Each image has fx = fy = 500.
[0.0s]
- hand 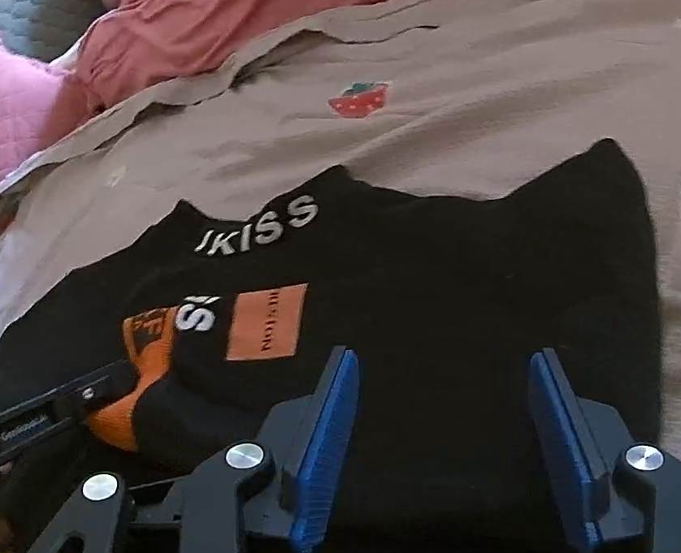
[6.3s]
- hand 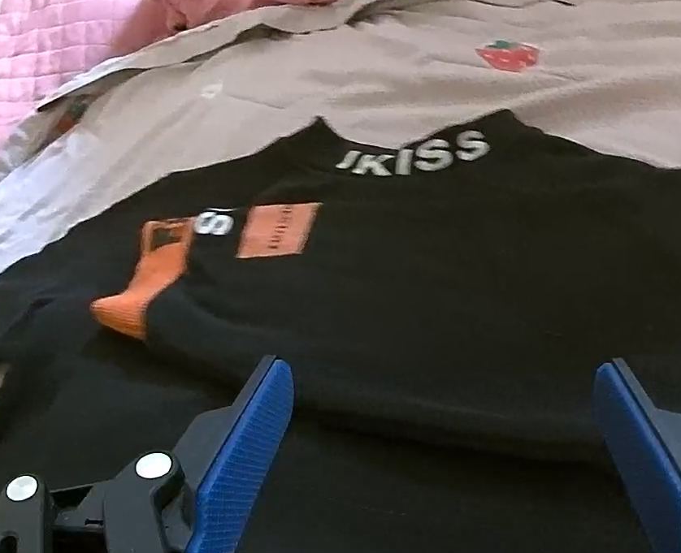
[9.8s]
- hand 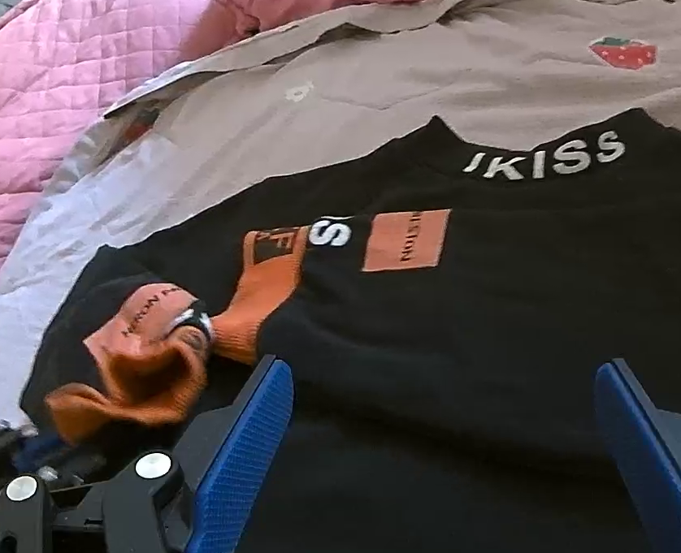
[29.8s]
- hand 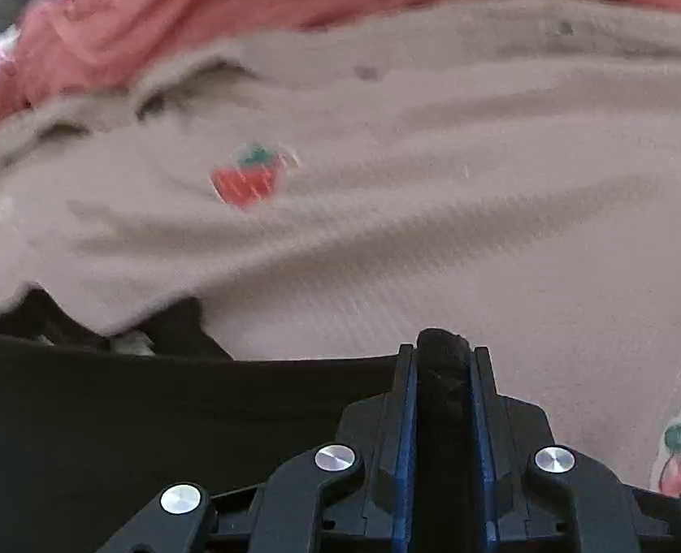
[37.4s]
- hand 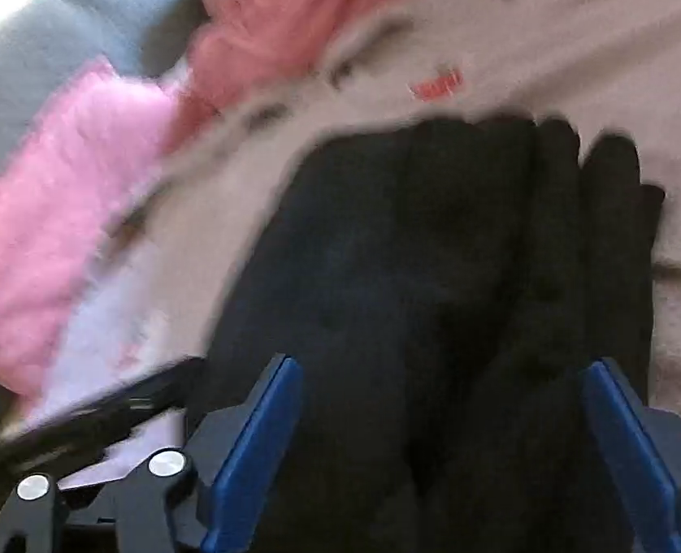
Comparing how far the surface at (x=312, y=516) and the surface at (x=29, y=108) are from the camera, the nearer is the surface at (x=312, y=516).
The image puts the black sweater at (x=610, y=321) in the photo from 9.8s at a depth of 0.176 meters.
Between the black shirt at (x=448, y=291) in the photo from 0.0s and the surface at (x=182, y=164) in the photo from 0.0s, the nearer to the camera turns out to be the black shirt at (x=448, y=291) in the photo from 0.0s.
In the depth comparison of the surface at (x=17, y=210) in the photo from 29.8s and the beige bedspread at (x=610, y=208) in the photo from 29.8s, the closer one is the beige bedspread at (x=610, y=208) in the photo from 29.8s.
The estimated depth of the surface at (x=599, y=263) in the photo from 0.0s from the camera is 0.182 meters.
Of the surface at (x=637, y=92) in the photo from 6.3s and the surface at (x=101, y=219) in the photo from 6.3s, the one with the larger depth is the surface at (x=101, y=219) in the photo from 6.3s.
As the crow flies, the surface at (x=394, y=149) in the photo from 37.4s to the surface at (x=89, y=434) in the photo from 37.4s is 0.182 meters.
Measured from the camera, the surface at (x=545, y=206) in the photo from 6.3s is 0.232 meters away.
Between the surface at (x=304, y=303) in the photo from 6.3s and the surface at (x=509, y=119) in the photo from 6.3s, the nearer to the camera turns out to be the surface at (x=304, y=303) in the photo from 6.3s.
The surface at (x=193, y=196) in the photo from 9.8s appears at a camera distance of 0.423 meters.
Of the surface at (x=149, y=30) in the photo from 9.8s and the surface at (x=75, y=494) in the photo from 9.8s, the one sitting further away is the surface at (x=149, y=30) in the photo from 9.8s.
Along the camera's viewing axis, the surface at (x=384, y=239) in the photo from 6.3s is 0.256 meters out.
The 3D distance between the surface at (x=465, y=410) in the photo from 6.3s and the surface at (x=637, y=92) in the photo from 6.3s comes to 0.251 meters.
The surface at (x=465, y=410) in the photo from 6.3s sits 0.178 meters from the camera.
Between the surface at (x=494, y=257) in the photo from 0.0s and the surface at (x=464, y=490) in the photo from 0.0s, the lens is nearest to the surface at (x=464, y=490) in the photo from 0.0s.
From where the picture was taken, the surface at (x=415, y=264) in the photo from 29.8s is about 0.217 meters away.
